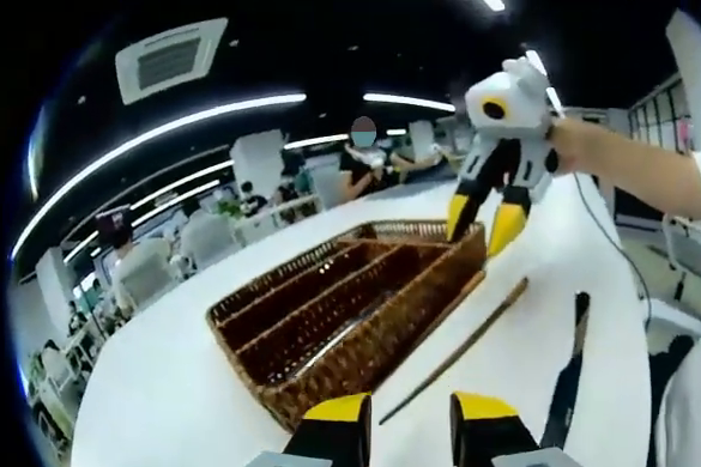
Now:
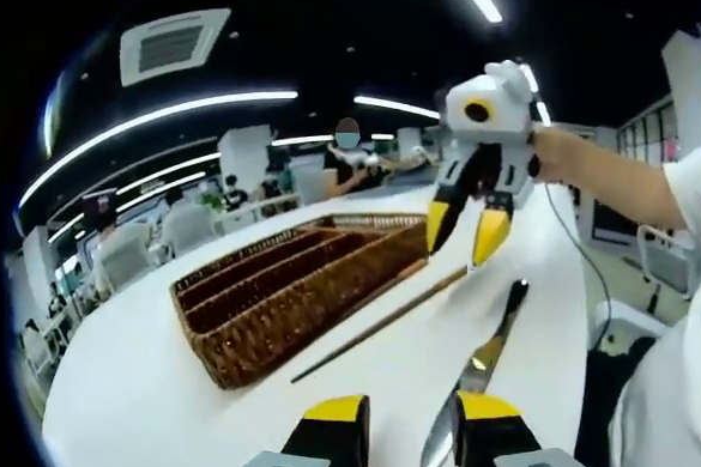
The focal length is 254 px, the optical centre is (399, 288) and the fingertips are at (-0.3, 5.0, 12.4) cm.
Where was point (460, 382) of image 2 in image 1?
[551, 407]
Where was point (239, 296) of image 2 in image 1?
[293, 326]
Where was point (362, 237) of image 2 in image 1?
[416, 251]
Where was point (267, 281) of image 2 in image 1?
[324, 308]
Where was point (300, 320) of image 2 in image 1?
[374, 353]
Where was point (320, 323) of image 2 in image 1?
[393, 353]
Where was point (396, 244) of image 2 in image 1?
[457, 258]
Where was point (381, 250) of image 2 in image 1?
[445, 267]
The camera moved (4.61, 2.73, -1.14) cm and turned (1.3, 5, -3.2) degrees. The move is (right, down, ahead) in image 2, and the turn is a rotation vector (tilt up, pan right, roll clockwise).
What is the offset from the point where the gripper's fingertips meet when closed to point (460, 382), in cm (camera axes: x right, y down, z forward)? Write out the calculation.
Match in image 1: (551, 407)
Lens distortion: too large to triangulate
Depth ≈ 15.3 cm
Right of the camera ≈ 3.9 cm
Down from the camera ≈ 6.1 cm
Offset = (right, down, depth) − fingertips = (3.9, 6.1, 15.3) − (-0.3, 5.0, 12.4) = (4.2, 1.1, 2.9) cm
Between the fingers? no
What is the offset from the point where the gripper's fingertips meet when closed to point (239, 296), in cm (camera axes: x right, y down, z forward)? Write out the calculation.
Match in image 1: (293, 326)
Lens distortion: large, but it mostly cancels out here
Corrected for the turn = (293, 326) rotated by (-1.3, -5, 3.2) degrees = (263, 327)
Disparity in y = 327 − 296 = 31 px
Pixels from centre = 327 − 288 = 39 px
Depth = (focal length × move down − pixels from centre × move ahead) ÷ disparity = (254 × 2.73 − 39 × (-1.14)) ÷ 31 = (693.42 − (-44.46)) ÷ 31 = 737.88 ÷ 31 = 23.8 cm
Right of the camera ≈ -17.6 cm
Down from the camera ≈ 0.9 cm
Offset = (right, down, depth) − fingertips = (-17.6, 0.9, 23.8) − (-0.3, 5.0, 12.4) = (-17.3, -4.1, 11.4) cm
Between the fingers? no
